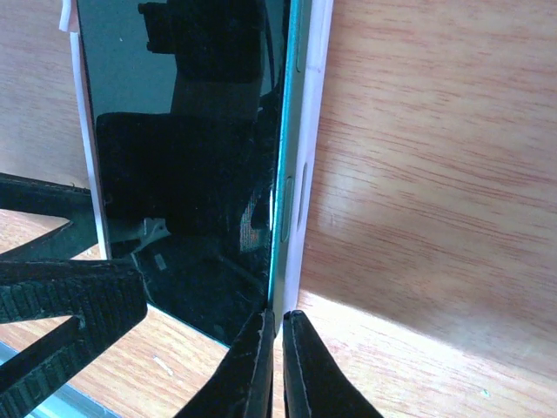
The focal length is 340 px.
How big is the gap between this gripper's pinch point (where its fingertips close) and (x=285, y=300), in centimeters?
1.1

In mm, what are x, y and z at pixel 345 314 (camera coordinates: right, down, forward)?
(22, 34, 107)

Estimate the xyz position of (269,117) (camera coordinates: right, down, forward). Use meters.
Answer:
(-0.002, -0.021, 0.081)

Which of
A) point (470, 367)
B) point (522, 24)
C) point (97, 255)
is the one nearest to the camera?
point (522, 24)

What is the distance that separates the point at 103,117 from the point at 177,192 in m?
0.034

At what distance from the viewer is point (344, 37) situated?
0.082 metres

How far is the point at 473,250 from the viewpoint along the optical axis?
8.6 centimetres

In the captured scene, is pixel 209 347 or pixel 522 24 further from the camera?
pixel 209 347

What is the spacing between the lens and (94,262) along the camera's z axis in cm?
8.2

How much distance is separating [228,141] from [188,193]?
2.2 cm

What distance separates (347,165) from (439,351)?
2.37 inches

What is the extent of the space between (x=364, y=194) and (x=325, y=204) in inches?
0.45

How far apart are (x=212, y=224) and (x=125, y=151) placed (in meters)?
0.036

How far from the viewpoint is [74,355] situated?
0.256 feet

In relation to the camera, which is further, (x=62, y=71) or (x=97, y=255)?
(x=97, y=255)

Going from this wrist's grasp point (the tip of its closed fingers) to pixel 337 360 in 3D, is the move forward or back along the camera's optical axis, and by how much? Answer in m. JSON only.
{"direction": "forward", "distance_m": 0.019}

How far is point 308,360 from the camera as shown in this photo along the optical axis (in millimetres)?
67

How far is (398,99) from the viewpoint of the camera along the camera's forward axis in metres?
0.082

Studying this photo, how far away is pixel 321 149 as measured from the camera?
9.3 centimetres

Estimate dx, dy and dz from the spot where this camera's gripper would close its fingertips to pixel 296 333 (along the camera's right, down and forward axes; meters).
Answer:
(0.004, -0.004, -0.016)

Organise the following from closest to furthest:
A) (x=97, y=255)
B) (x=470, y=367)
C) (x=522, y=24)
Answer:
1. (x=522, y=24)
2. (x=470, y=367)
3. (x=97, y=255)

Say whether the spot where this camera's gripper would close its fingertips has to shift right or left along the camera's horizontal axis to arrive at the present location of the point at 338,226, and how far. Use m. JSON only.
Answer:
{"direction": "right", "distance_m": 0.017}

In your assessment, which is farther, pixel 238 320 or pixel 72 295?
pixel 238 320

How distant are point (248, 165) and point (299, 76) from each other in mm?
25

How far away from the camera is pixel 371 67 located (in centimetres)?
8.2

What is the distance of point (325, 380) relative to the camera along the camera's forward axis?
0.060 meters

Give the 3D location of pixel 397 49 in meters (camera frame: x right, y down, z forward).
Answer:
(0.028, -0.036, 0.078)
